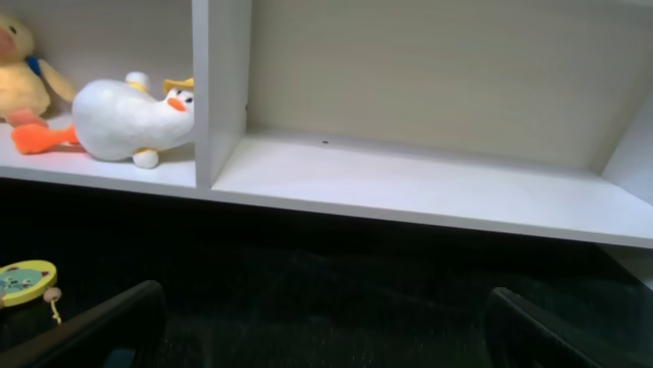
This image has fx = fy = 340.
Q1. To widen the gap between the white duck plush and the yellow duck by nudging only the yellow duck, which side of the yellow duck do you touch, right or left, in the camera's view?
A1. Right

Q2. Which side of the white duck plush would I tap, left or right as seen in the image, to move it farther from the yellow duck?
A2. Left

